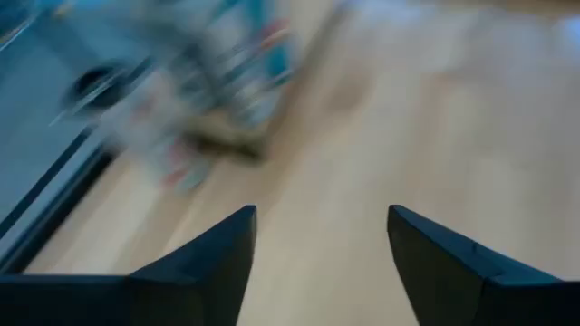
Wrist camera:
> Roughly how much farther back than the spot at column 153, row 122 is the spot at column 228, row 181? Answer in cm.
~7.0 cm
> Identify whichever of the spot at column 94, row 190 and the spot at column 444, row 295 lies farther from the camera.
The spot at column 94, row 190
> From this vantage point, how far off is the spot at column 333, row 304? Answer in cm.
~27.2 cm
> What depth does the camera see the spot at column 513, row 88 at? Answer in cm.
~35.5 cm
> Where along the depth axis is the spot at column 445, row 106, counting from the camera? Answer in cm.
~35.8 cm
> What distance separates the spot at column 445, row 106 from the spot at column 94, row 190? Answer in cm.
~45.5 cm
